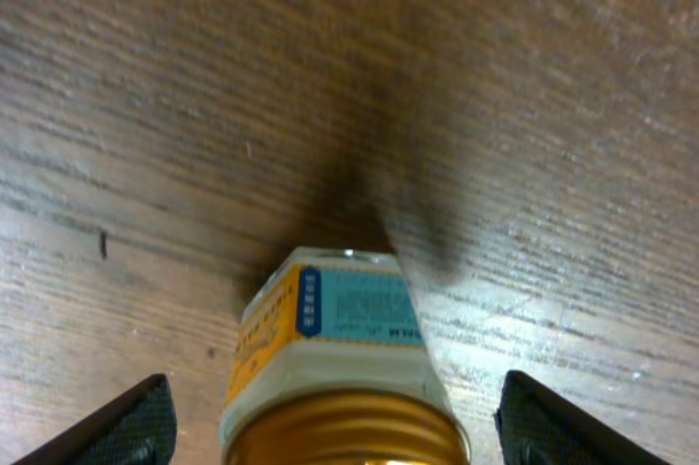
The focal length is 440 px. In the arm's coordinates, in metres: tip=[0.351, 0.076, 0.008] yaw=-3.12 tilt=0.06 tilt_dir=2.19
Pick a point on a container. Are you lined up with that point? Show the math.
Container: pixel (337, 416)
Where the gripper would land: (335, 339)
Offset right in the picture ≈ -0.001 m
Offset up in the picture ≈ 0.026 m, after correcting for the viewing angle (in raw pixels, the point is below the landing spot)
Picture right, in the arm's axes = (cos(yaw), sin(yaw)) = (cos(-3.12), sin(-3.12)) = (-1.000, -0.022)
Picture up, in the arm's axes = (-sin(yaw), cos(yaw)) = (0.022, -1.000)
Move = offset right × picture right + offset up × picture up = -0.001 × (-1.000, -0.022) + 0.026 × (0.022, -1.000) = (0.002, -0.026) m
Target = tip + move = (0.351, 0.076) + (0.002, -0.026) = (0.353, 0.050) m
Length of the move = √(0.002² + (-0.026)²) = 0.026 m
Lined up (within 0.02 m)? 0.026 ≥ 0.02, so no
